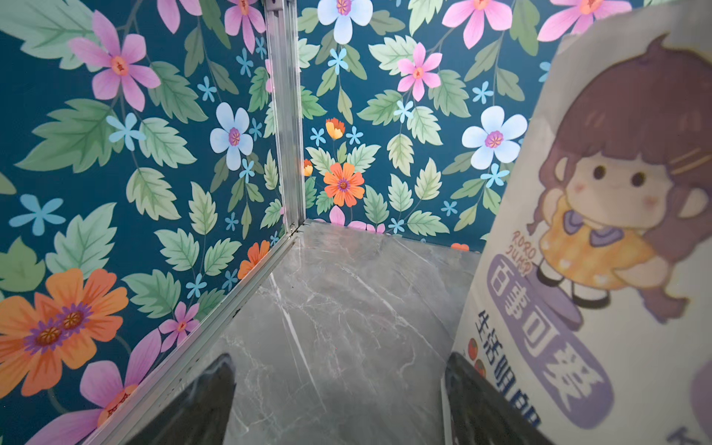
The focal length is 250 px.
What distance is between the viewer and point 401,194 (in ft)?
1.558

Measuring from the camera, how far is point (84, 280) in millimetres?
229

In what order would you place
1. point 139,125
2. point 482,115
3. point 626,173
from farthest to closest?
point 482,115 > point 139,125 > point 626,173

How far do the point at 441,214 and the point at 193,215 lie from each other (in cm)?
40.8

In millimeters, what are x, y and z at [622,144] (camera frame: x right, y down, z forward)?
(108, -29, 95)

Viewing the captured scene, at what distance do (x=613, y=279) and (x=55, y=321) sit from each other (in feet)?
1.231

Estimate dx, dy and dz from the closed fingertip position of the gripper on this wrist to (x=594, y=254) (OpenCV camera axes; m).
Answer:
(0.106, -0.039, 0.009)

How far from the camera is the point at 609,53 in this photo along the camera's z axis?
0.324ft

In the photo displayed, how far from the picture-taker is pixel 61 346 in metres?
0.219

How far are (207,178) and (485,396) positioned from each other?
370 millimetres

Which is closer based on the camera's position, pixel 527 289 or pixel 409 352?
pixel 527 289

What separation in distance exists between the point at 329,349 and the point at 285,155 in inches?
13.80

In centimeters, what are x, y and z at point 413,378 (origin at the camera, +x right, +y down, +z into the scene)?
(7.4, 14.8, 25.6)

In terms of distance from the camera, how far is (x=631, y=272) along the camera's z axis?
3.52 inches

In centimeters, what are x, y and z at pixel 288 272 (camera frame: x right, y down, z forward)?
(-8.3, 6.9, 38.6)

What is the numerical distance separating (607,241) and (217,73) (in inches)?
15.93

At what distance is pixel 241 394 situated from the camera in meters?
0.239

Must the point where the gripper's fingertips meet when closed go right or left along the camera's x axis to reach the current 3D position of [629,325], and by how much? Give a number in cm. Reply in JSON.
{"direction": "right", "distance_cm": 10.3}

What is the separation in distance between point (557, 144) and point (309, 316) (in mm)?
286

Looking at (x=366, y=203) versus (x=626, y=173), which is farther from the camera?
(x=366, y=203)

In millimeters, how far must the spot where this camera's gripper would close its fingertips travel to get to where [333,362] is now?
195

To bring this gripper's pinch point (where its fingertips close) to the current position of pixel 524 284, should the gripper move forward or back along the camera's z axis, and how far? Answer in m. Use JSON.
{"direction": "forward", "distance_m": 0.043}

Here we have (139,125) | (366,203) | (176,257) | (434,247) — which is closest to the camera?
(139,125)

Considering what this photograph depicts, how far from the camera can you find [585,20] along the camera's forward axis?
307 millimetres

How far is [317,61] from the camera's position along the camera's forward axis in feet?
1.395

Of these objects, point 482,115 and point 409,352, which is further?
point 482,115

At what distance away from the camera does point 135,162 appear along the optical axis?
254 millimetres
